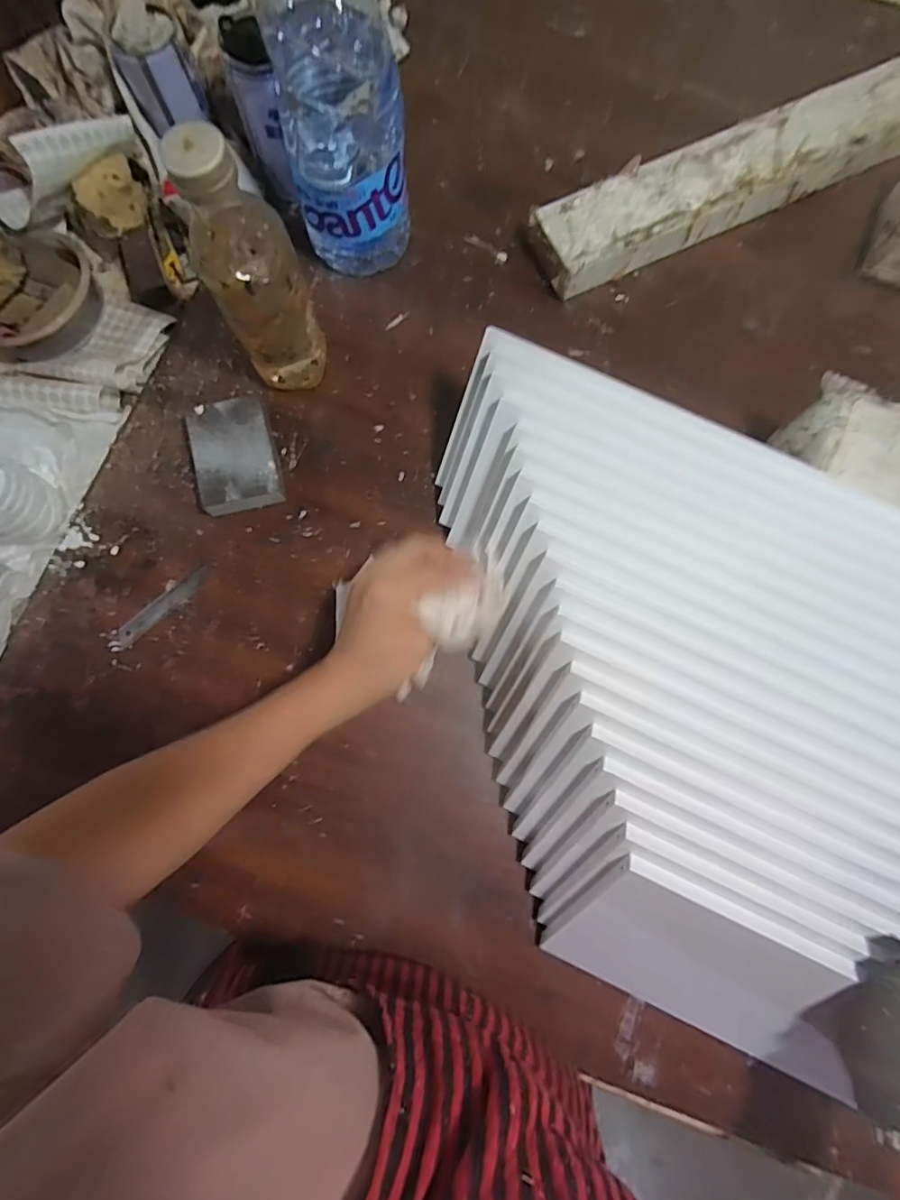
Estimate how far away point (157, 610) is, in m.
0.466
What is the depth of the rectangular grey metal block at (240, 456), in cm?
47.7
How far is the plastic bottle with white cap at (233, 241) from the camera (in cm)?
40.7
